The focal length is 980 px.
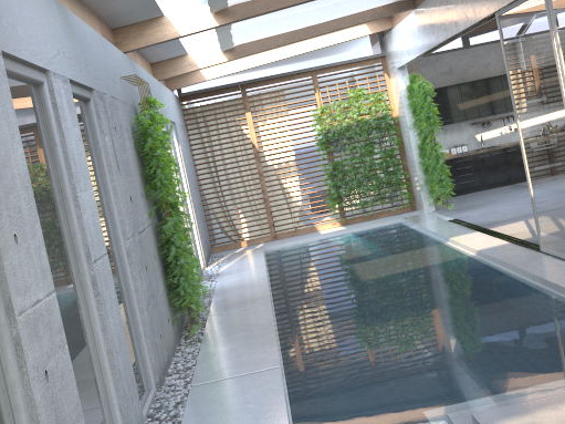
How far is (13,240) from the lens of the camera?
440 cm

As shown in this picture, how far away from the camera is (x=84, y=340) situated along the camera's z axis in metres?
5.82

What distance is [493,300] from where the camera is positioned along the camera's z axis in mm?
9148

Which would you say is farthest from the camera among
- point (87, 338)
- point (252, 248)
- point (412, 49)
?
point (252, 248)

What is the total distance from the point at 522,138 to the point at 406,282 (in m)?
2.09

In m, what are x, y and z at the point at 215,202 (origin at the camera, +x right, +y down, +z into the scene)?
(-1.30, -0.19, 19.11)

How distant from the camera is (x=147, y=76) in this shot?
42.4 feet

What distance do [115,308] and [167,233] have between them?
3015mm

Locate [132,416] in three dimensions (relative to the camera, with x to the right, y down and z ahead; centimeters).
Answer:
(-97, 133, 644)

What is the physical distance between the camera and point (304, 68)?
18.9 metres

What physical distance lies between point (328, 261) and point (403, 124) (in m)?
5.03

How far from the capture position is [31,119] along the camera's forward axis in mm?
5644

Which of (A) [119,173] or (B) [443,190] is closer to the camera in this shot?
(A) [119,173]

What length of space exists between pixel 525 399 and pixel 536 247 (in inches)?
221

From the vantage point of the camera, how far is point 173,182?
1071cm

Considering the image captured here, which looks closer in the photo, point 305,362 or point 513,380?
point 513,380

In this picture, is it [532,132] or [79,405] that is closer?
[79,405]

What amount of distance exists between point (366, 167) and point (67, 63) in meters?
12.5

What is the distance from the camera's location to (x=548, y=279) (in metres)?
9.28

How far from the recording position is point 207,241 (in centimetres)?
1827

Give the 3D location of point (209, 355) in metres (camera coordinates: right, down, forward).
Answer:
(-0.66, 1.32, 9.04)

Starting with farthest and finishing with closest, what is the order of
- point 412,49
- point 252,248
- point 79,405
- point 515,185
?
point 515,185 > point 252,248 > point 412,49 > point 79,405

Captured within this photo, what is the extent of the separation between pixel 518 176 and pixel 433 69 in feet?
9.50
